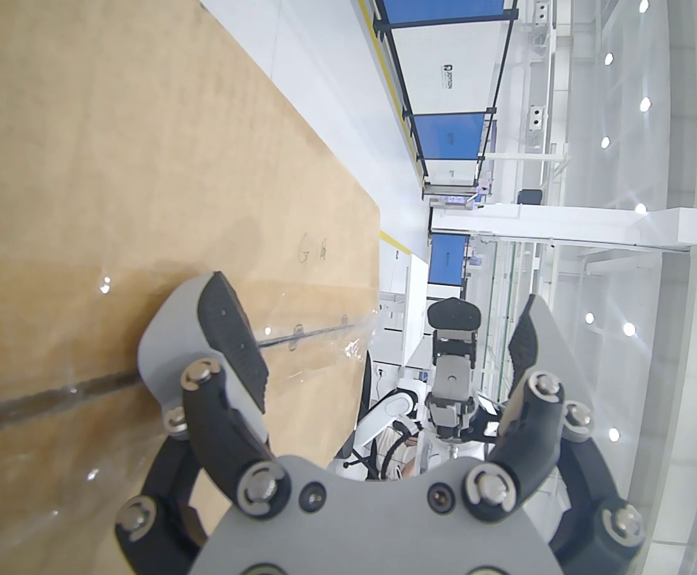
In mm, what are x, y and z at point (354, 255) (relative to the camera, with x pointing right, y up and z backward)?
(6, 26, -254)

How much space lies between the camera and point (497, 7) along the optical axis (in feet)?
6.889

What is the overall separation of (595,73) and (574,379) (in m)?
7.471

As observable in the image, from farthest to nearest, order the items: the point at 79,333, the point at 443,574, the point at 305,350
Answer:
the point at 305,350
the point at 79,333
the point at 443,574

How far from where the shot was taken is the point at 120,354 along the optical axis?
0.086 m

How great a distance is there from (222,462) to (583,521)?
3.19 inches

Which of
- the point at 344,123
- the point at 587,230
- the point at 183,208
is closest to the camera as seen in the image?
the point at 183,208

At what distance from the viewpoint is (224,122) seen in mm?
111

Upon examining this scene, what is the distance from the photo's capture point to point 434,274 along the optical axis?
6880 mm

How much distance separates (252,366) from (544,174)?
273.54 inches

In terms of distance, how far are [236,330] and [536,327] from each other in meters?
0.099

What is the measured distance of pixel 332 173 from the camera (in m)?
0.200

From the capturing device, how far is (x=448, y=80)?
303.5 cm

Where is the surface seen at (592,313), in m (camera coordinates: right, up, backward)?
(4.725, -0.508, -5.437)

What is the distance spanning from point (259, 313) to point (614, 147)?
6882 mm

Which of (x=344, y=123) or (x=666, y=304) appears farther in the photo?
(x=666, y=304)

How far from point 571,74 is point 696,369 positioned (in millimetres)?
5366

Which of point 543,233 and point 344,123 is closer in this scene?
point 344,123

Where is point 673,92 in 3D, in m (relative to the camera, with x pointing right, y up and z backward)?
(4.737, 2.871, -3.599)

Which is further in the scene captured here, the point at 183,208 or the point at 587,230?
the point at 587,230

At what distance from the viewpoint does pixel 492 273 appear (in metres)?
6.646

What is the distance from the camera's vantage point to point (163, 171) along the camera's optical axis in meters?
0.092

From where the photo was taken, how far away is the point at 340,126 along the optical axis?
2102 millimetres
